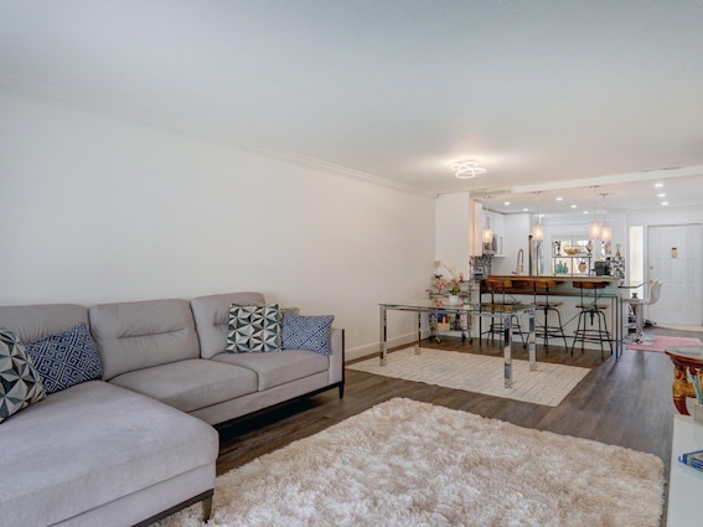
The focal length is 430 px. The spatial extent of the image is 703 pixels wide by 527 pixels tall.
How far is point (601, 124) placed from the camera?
3726mm

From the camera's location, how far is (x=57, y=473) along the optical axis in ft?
5.37

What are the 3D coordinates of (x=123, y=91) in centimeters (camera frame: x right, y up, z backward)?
(-163, 123, -312)

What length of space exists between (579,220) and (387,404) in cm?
876

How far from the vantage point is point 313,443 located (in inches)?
116

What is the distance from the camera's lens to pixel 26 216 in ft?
9.88

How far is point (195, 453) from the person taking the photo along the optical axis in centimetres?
203

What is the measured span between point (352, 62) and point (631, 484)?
2.87 m

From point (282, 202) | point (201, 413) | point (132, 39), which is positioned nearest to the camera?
point (132, 39)

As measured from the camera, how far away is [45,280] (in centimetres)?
309

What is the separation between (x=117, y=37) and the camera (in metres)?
2.34

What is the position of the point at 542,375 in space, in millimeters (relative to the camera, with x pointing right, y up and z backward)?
(2114, -1235, -4764)

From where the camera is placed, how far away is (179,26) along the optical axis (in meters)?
2.22

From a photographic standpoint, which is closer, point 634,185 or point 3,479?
point 3,479

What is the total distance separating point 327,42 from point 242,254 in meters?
2.49

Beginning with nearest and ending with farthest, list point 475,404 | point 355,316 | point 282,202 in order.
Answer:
point 475,404
point 282,202
point 355,316

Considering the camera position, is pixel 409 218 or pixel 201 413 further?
pixel 409 218

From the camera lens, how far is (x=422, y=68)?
268 centimetres

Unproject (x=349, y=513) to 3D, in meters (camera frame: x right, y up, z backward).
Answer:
(-0.01, -1.22, -2.11)

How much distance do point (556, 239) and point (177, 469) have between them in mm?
10632

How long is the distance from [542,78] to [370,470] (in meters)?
2.69

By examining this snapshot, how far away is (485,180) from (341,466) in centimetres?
487
